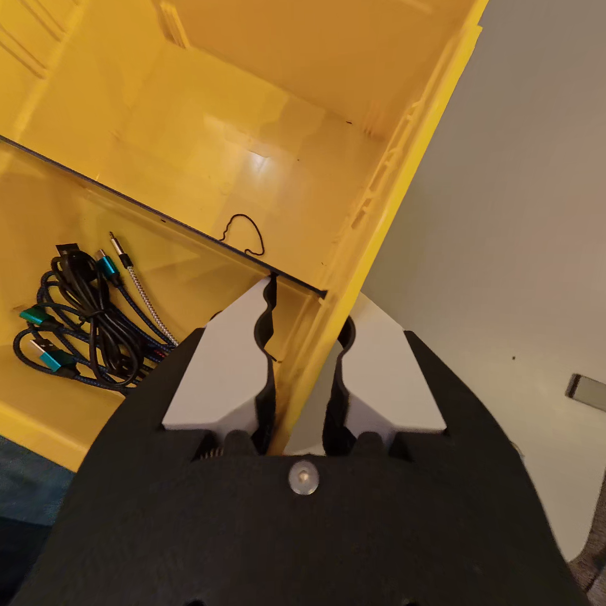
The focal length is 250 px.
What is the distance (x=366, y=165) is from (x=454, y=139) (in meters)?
0.07

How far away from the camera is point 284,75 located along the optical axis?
0.582 feet

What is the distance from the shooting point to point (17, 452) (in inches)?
9.87

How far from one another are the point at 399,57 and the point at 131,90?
18.4 cm

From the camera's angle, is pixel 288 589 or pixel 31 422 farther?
pixel 31 422

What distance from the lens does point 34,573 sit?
41mm

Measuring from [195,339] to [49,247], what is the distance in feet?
0.59

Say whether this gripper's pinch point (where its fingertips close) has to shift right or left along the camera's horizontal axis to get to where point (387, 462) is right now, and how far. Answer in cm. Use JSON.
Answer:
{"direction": "right", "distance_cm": 1.7}

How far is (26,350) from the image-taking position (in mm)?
182

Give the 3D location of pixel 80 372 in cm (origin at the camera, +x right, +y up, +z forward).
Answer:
(-16.1, -5.0, 18.3)

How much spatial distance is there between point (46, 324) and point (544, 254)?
1.189ft

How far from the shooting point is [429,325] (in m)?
0.19

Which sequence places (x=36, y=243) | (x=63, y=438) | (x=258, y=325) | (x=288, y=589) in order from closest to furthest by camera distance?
(x=288, y=589) < (x=258, y=325) < (x=63, y=438) < (x=36, y=243)

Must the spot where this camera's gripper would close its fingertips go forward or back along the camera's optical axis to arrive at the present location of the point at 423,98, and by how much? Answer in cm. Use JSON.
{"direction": "back", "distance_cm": 4.4}

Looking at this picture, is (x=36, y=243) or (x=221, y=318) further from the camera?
(x=36, y=243)

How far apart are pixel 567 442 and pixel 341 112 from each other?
0.29 m

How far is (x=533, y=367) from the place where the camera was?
189 mm

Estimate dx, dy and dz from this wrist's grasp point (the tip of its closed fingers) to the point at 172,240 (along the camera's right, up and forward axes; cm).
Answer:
(-9.8, 3.2, 3.9)

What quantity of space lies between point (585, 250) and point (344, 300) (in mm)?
219

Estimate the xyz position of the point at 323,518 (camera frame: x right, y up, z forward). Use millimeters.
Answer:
(4, -38, 44)

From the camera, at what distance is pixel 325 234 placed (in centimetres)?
18.8

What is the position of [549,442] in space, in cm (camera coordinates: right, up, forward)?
(18.2, -10.3, 18.7)

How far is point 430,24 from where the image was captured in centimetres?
11.8

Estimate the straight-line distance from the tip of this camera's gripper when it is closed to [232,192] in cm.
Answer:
9.3

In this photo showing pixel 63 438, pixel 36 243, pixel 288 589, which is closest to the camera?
pixel 288 589

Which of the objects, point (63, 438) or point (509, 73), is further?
point (509, 73)

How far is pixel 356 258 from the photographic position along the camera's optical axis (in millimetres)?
100
